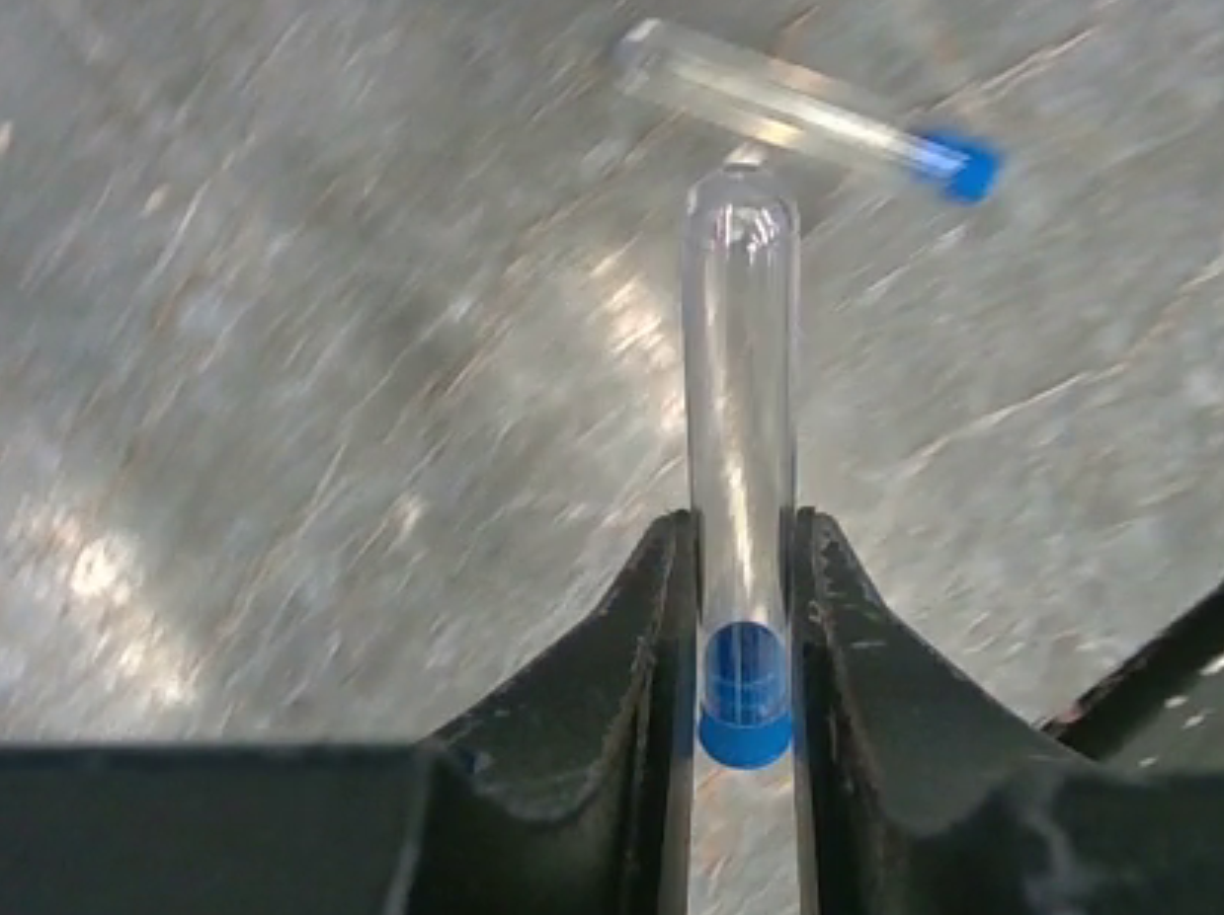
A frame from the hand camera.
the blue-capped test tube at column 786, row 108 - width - 1.7cm
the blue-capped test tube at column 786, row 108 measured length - 8.5cm
